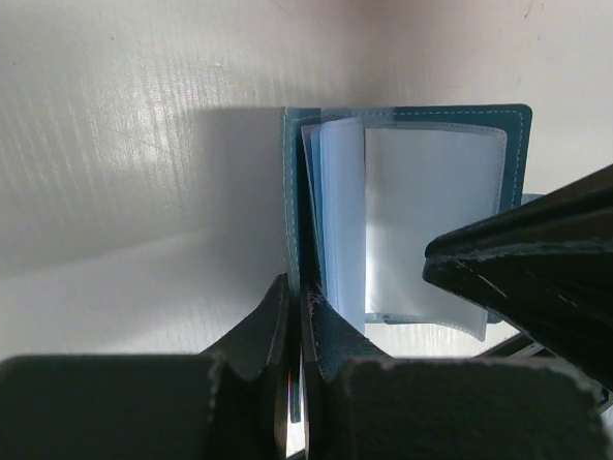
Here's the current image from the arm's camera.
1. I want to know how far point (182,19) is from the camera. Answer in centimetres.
14 centimetres
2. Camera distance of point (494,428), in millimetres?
30 millimetres
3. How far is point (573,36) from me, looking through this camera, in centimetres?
24 centimetres
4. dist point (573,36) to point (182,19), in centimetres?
23 centimetres
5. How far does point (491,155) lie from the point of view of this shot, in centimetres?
16 centimetres
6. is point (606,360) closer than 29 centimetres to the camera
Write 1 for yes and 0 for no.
1
